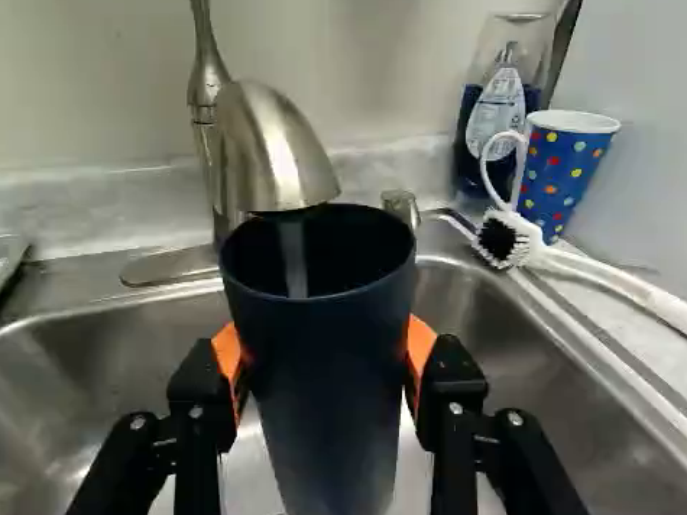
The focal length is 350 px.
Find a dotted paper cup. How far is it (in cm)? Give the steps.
Location: (572, 141)
Opposite edges: (528, 152), (587, 185)
Size in the image = √((587 − 528)² + (185 − 152)²) = 68 px
Actual size ≈ 7.3 cm
Distance = focal length × actual size / size in the image = 350 × 7.3 / 68 = 37.6 cm
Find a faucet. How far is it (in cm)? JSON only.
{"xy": [266, 162], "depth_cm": 15.3}
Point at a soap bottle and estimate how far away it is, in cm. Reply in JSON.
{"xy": [506, 73], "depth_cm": 39.8}
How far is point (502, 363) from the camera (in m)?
0.377
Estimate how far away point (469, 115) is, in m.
0.447
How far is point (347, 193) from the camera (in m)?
0.490
